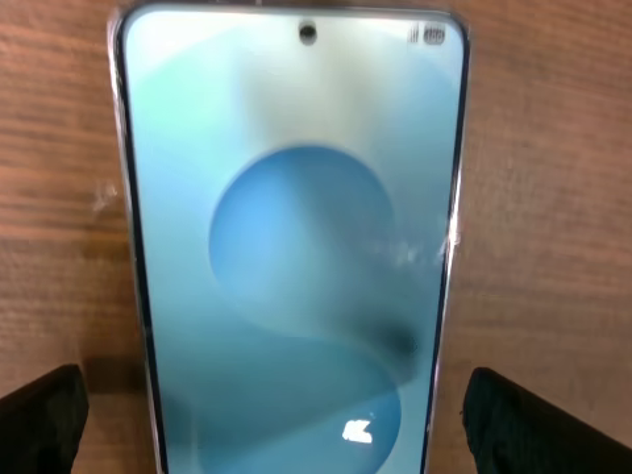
In its own frame, the gripper should go toward the phone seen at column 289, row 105 by two millimetres to the right and fifty-nine millimetres up.
In this image, the depth of the phone is roughly eighty-four millimetres.
